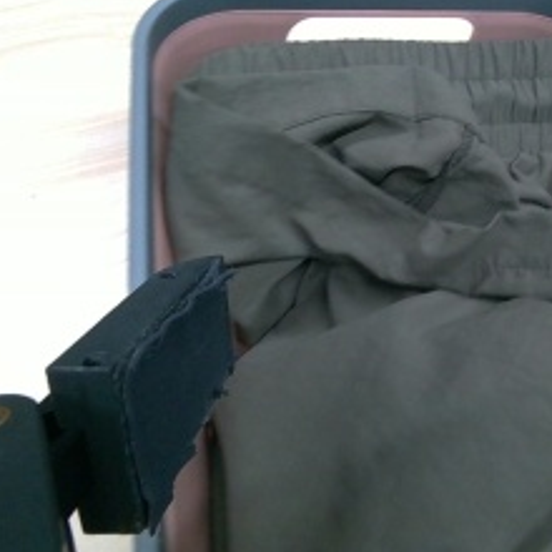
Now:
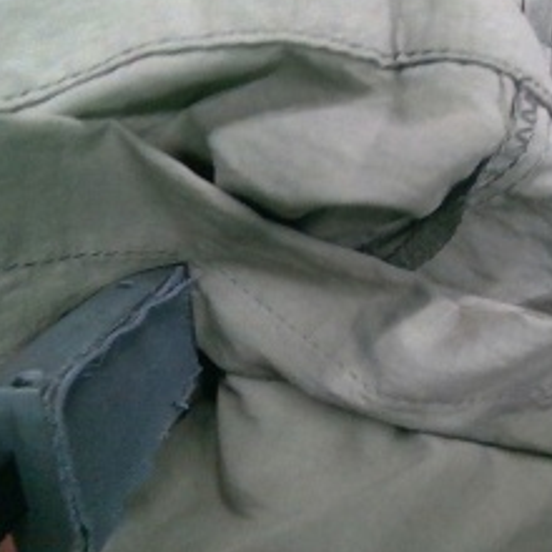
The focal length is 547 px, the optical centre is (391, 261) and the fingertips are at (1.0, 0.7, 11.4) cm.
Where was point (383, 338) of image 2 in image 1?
[409, 244]
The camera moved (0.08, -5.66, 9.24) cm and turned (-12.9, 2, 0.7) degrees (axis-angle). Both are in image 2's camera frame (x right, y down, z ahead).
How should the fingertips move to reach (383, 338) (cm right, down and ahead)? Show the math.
Same point in image 1: (409, 244)
Lens distortion: small
Corrected for the turn = (409, 244) rotated by (12.9, -2, -0.7) degrees = (389, 118)
Disparity in y = 118 - 338 = -220 px
Pixels from centre = 118 - 261 = -143 px
Depth = (focal length · move down - pixels from centre · move ahead) / disparity = (547 · (-5.66) - (-143) · 9.24) / (-220) = (-3096.02 - (-1321.32)) / (-220) = -1774.7 / (-220) = 8.1 cm
Right of the camera = (x - centre x) · depth / focal length = (383 - 391) · 8.1 / 547 = -0.1 cm
Down from the camera = (y - centre y) · depth / focal length = (338 - 261) · 8.1 / 547 = 1.1 cm
From the fingertips = (right, down, depth) - fingertips = (-0.1, 1.1, 8.1) - (1.0, 0.7, 11.4) = (-1.1, 0.4, -3.3) cm
Between the fingers? maybe
